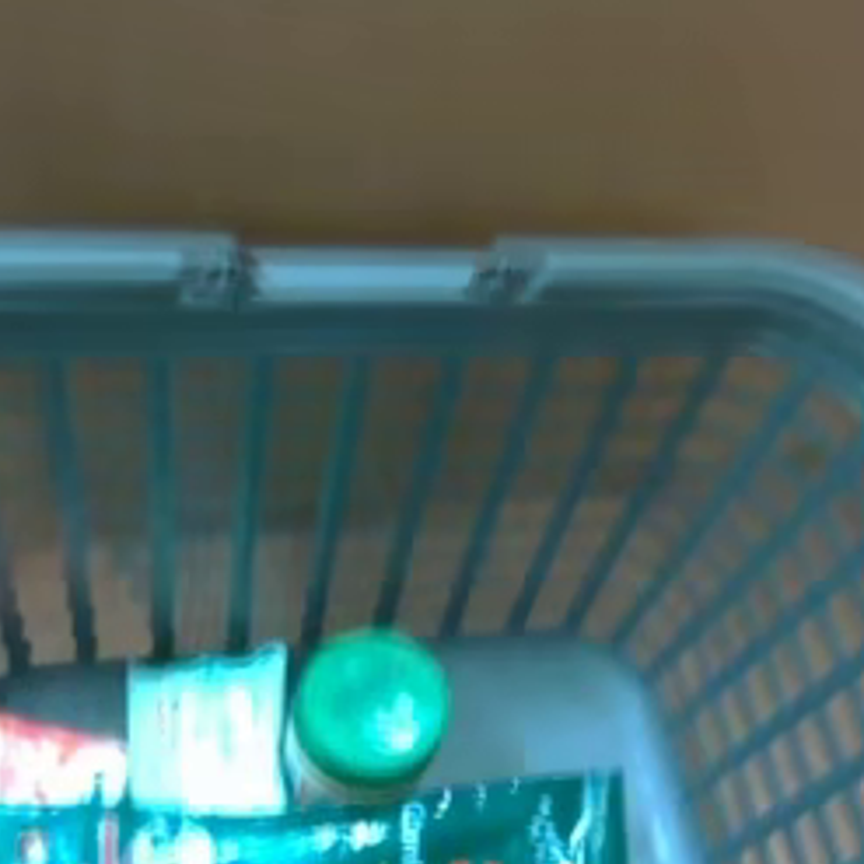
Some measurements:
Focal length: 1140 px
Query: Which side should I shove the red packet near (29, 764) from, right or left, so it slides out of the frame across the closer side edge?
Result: Right
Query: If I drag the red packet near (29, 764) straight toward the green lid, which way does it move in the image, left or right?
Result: Right
